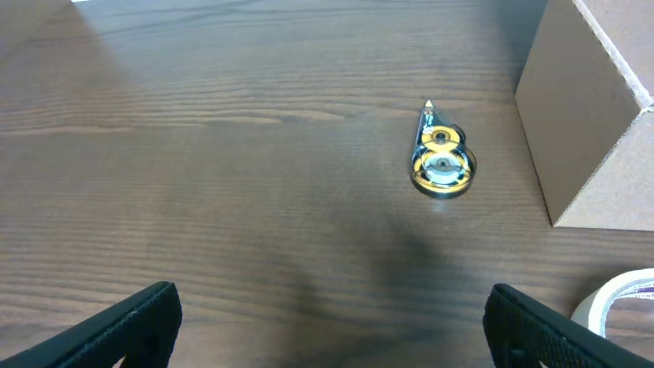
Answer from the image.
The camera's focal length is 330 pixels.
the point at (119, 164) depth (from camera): 31.1 centimeters.
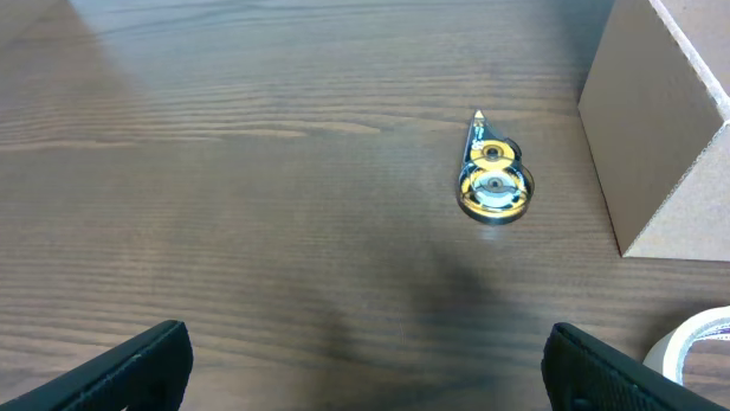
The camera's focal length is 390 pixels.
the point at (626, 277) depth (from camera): 20.9 centimeters.
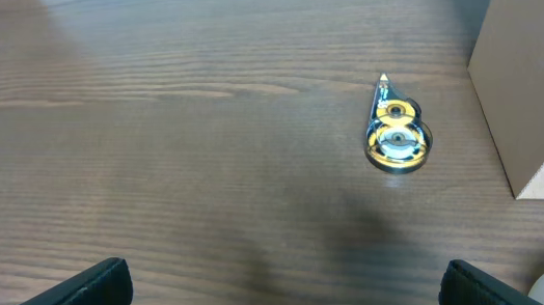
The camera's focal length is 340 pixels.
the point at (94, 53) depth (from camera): 40.5 centimeters.
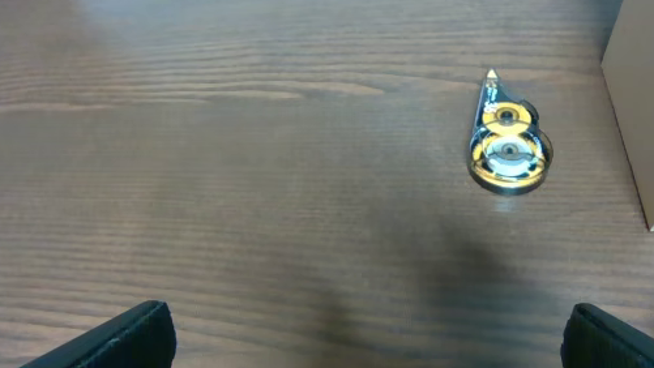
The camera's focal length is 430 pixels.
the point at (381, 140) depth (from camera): 27.6 centimeters.
